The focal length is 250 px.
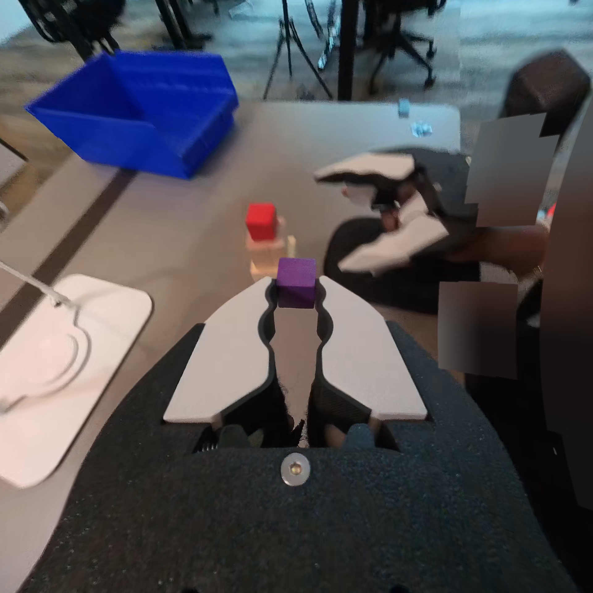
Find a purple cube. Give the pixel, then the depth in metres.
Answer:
(296, 286), 0.125 metres

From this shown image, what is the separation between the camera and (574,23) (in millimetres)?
1881

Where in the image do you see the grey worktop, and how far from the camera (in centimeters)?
(179, 244), 38.5 centimeters

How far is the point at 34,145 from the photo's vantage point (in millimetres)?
1920

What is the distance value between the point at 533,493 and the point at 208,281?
39.7 cm

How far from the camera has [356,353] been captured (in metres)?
0.081

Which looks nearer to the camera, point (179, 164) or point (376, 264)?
point (376, 264)

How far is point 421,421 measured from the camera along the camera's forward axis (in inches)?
2.46

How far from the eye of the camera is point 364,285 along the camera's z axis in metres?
0.299

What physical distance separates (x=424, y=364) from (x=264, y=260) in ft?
0.714

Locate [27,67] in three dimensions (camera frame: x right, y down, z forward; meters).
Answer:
(-2.848, -2.432, 2.639)

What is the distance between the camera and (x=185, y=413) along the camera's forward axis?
0.064 meters

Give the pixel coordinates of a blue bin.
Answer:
(134, 112)

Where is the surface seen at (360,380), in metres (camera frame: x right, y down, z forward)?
(0.019, 0.024, 0.072)

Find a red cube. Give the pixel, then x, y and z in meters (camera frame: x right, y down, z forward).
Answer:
(261, 222), at (-0.032, -0.069, 0.233)

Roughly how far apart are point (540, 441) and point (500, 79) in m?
2.424

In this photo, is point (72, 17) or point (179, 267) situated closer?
point (179, 267)

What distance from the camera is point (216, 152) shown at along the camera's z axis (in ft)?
1.588

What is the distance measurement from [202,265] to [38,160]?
246.0 centimetres

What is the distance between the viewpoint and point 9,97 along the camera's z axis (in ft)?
7.696

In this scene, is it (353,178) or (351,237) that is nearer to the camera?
(353,178)
